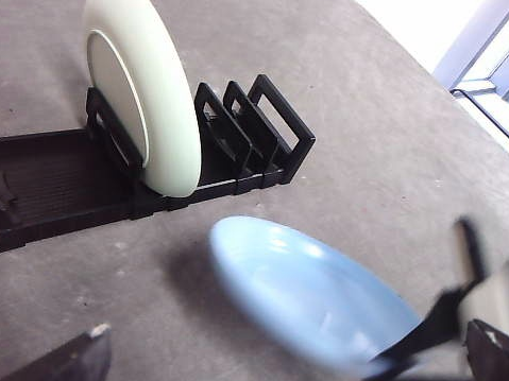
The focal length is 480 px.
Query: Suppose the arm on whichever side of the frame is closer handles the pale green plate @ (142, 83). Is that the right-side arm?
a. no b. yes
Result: a
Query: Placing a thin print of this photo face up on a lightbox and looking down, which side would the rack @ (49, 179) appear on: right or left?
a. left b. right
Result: a
